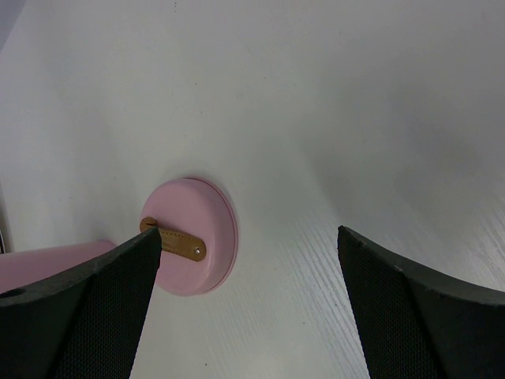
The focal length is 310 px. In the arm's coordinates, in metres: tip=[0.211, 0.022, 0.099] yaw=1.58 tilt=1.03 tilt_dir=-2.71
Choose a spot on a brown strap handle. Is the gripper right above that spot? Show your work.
Brown strap handle: pixel (181, 244)
Going straight down, the gripper lands at: (315, 222)
Gap right in the image ≈ -0.105 m
Gap up in the image ≈ -0.020 m
Image right, in the arm's axes = (cos(yaw), sin(yaw)) = (cos(1.58), sin(1.58)) = (-0.009, 1.000)
Image up, in the arm's axes = (-sin(yaw), cos(yaw)) = (-1.000, -0.009)
Move = gap right · image right + gap up · image up = -0.105 · (-0.009, 1.000) + (-0.020) · (-1.000, -0.009) = (0.021, -0.105) m
Target = tip + move = (0.211, 0.022) + (0.021, -0.105) = (0.232, -0.083) m
Distance to move = √(0.021² + (-0.105)²) = 0.107 m
Lined up (within 0.02 m)? 0.107 ≥ 0.02, so no
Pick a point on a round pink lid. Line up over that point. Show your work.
Round pink lid: pixel (188, 205)
Going straight down, the gripper lands at: (315, 222)
Gap right in the image ≈ -0.102 m
Gap up in the image ≈ 0.012 m
Image right, in the arm's axes = (cos(yaw), sin(yaw)) = (cos(1.58), sin(1.58)) = (-0.009, 1.000)
Image up, in the arm's axes = (-sin(yaw), cos(yaw)) = (-1.000, -0.009)
Move = gap right · image right + gap up · image up = -0.102 · (-0.009, 1.000) + 0.012 · (-1.000, -0.009) = (-0.011, -0.102) m
Target = tip + move = (0.211, 0.022) + (-0.011, -0.102) = (0.200, -0.080) m
Distance to move = √((-0.011)² + (-0.102)²) = 0.103 m
Already lined up (within 0.02 m)? 0.103 ≥ 0.02, so no
